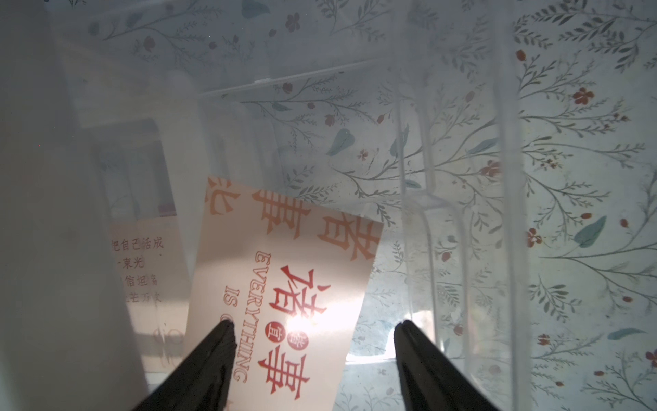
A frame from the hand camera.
Operator: Could you estimate how far point (131, 189) is from the camera?
Robot: approximately 294 mm
Operator: Is point (268, 351) nearer the camera than point (178, 182), or is it the reverse?
Robot: point (268, 351)
Operator: From the camera, how far is point (185, 70)?
Robot: approximately 262 mm
Operator: Where along the depth axis is point (441, 249), counting from the camera?
Robot: approximately 246 mm
Operator: Estimate depth: point (472, 322).
Robot: approximately 250 mm
